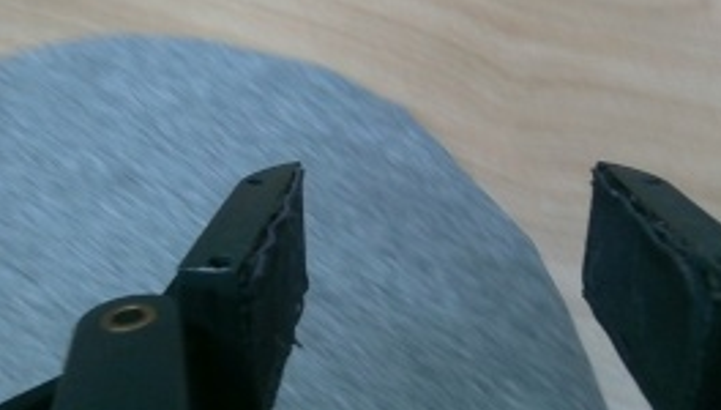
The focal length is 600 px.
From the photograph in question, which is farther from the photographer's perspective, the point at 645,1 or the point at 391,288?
the point at 645,1

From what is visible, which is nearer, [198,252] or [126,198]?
[198,252]

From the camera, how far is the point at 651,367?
80 mm

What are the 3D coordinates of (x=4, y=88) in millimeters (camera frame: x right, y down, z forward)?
(-98, -32, 167)

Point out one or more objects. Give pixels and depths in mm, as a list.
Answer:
- grey cloth (69, 252): 153 mm

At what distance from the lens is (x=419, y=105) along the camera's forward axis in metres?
0.163

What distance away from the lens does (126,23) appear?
18.3cm

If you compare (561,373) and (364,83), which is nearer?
(561,373)

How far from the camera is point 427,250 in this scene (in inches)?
5.71

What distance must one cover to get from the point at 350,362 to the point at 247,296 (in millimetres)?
71

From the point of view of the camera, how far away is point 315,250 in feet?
0.480

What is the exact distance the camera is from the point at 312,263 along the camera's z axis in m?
0.145

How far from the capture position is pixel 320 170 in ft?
0.502

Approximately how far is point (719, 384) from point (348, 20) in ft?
0.456

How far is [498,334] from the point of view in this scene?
0.136 metres

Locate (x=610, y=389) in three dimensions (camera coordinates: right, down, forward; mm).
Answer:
(55, 40, 129)

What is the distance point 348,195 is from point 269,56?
4.8 cm
